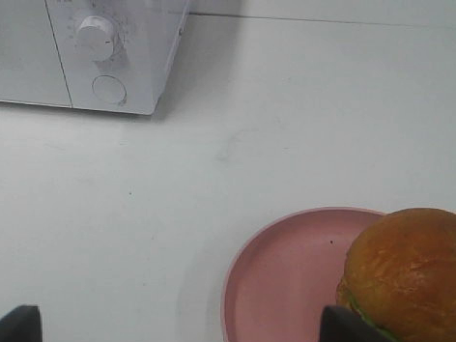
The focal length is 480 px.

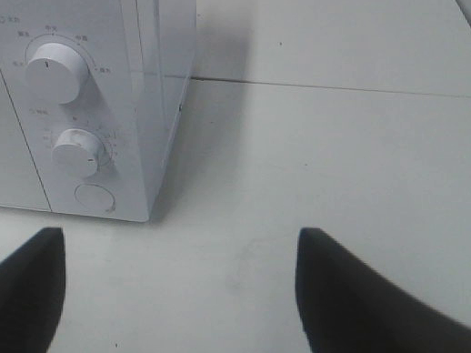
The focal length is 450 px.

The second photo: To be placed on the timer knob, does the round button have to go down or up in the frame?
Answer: down
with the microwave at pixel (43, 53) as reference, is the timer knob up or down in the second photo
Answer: down
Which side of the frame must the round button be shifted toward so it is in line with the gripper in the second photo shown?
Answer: right
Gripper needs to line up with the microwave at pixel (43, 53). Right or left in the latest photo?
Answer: left
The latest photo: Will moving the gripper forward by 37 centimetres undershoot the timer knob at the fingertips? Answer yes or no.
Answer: No.
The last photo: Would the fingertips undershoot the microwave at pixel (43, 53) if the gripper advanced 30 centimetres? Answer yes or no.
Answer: No.
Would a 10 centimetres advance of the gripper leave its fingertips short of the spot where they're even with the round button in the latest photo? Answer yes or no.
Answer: Yes.
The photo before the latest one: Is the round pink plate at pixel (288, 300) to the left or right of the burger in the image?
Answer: left
